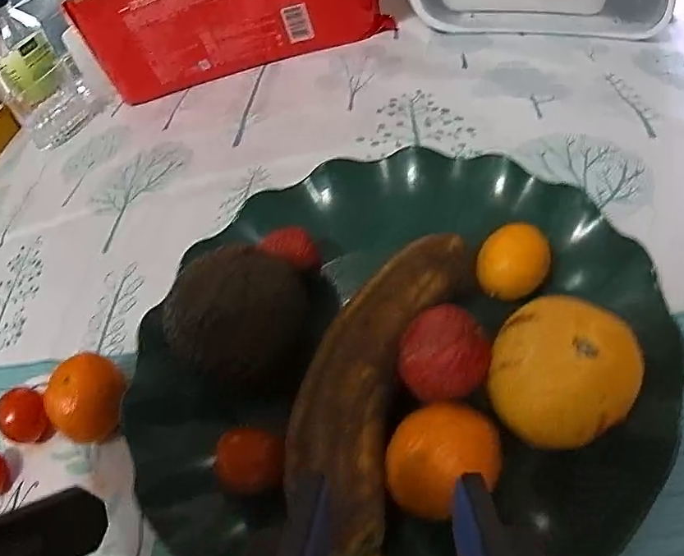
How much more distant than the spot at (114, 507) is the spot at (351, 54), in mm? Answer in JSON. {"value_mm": 233}
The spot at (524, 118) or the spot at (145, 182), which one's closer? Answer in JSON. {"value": "spot at (524, 118)"}
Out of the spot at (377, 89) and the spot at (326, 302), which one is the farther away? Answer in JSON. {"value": "spot at (377, 89)"}
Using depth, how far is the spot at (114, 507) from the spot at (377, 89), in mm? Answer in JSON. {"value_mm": 340}
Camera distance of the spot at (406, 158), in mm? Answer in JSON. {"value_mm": 268}
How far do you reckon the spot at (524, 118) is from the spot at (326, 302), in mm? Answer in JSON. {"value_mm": 194}
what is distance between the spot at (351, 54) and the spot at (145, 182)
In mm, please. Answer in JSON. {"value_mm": 216}
